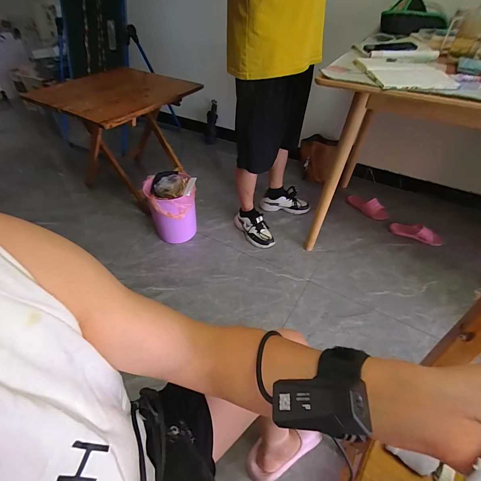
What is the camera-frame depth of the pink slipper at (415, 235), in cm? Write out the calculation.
Edges: (389, 225), (442, 241)
True size across the view: about 27.0 cm
Apparent size = sqrt((442 - 389)^2 + (241 - 225)^2) = 55 px
Focal length: about 290 px
Distance from the camera = focal length * true size / apparent size = 290 * 27.0 / 55 = 142.4 cm
